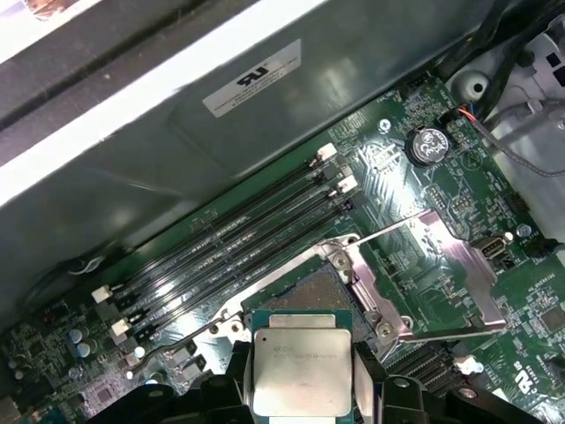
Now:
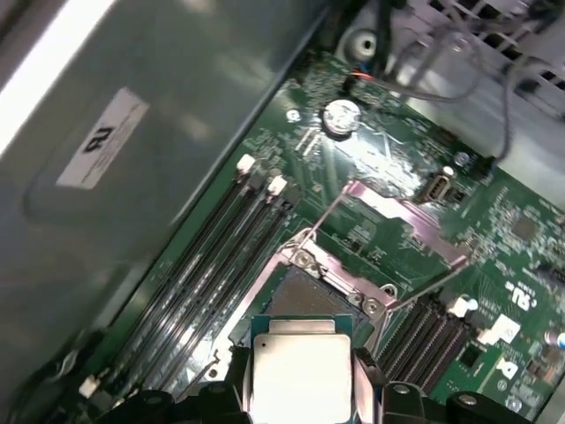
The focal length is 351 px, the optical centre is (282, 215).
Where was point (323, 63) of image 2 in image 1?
[433, 88]
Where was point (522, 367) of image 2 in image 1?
out of view
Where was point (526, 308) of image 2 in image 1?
[525, 392]
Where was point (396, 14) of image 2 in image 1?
[515, 70]
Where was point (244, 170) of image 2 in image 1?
[323, 158]
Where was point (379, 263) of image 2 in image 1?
[406, 293]
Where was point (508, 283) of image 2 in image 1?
[517, 363]
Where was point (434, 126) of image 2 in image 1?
[510, 190]
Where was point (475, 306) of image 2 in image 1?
[480, 370]
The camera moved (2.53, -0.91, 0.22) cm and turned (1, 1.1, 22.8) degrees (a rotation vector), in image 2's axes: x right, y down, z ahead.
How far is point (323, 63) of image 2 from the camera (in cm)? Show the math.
In image 1: (433, 88)
Lens distortion: small
Without the rotation = (433, 88) rotated by (-1, -1.1, -22.8) degrees = (365, 49)
Disparity in x = 365 - 323 = 42 px
Pixels from centre = 365 - 282 = 83 px
Depth = (focal length * move right - pixels from centre * move ahead) / disparity = (351 * 2.53 - 83 * 0.22) / 42 = (888.03 - 18.26) / 42 = 869.77 / 42 = 20.7 cm
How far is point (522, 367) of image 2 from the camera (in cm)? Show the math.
In image 1: out of view, so can't triangulate
Estimated depth: about 19.6 cm
